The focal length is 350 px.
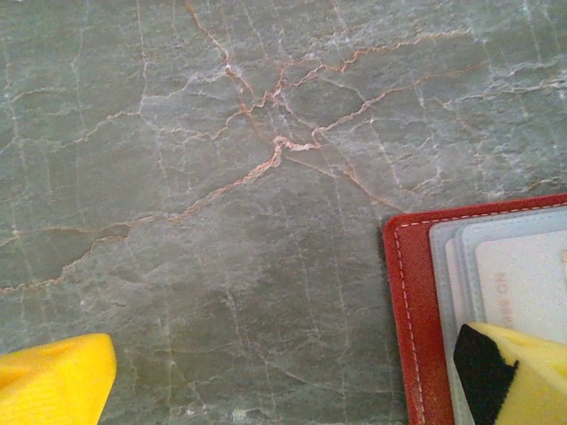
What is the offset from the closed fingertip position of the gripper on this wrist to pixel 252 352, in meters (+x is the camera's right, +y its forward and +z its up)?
(-0.010, 0.014, -0.008)

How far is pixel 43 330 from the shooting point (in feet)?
0.360

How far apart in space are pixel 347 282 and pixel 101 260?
7.8 cm

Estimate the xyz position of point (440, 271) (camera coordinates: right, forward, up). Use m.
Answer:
(0.049, 0.104, -0.017)

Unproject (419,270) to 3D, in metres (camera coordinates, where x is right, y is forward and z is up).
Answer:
(0.042, 0.104, -0.017)

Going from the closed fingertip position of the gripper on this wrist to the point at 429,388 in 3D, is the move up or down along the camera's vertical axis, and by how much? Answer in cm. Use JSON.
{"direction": "down", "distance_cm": 1.8}

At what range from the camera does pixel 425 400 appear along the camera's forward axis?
0.103m

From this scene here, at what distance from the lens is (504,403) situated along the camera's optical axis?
0.245 ft

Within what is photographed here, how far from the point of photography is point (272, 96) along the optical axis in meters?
0.109

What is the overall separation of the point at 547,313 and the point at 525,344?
32 mm

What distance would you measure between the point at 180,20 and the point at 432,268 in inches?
4.37

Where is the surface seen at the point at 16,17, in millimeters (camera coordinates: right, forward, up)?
(-86, 113, 64)

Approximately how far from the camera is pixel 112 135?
0.111 meters

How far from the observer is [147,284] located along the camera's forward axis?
109 mm

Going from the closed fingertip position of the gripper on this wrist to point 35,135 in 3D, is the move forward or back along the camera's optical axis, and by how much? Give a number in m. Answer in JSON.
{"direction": "forward", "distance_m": 0.018}

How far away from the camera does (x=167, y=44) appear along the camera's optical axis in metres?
0.111

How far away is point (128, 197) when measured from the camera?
110 mm

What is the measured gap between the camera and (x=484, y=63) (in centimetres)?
10.7

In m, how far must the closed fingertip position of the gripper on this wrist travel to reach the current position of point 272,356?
0.017

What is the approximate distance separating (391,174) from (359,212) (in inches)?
0.60

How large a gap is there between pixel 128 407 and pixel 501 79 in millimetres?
155

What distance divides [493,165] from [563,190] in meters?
0.022
